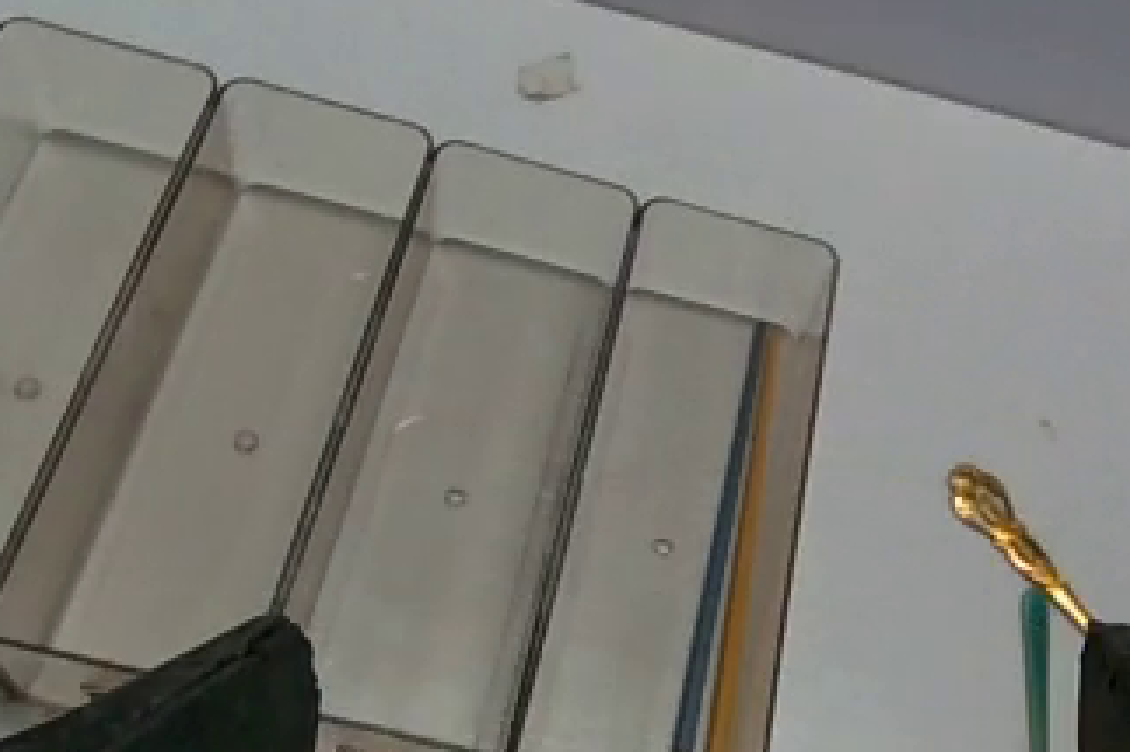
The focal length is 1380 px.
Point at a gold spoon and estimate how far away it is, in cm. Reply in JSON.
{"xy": [981, 501], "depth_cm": 56.4}
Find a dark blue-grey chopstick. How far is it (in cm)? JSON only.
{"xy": [746, 410], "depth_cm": 55.6}
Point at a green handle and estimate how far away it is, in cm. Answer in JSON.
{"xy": [1033, 603], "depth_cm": 55.0}
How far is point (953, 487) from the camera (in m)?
0.564
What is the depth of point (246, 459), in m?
0.498
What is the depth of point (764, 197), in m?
0.607
